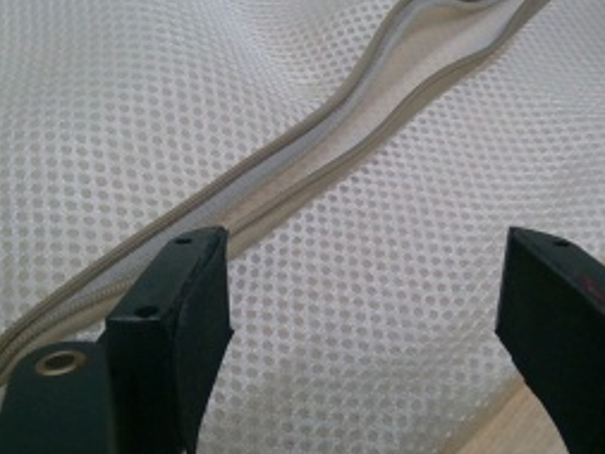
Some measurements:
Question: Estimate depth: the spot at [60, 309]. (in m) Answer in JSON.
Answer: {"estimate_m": 0.117}

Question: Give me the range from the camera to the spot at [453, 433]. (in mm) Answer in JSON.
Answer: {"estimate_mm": 120}

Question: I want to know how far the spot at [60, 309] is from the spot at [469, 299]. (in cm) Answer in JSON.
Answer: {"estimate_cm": 10.3}

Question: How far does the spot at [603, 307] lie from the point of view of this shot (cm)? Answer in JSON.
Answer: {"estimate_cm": 6.9}

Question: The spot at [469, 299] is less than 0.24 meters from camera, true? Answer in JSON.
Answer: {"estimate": true}

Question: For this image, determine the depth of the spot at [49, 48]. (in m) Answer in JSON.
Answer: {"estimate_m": 0.179}

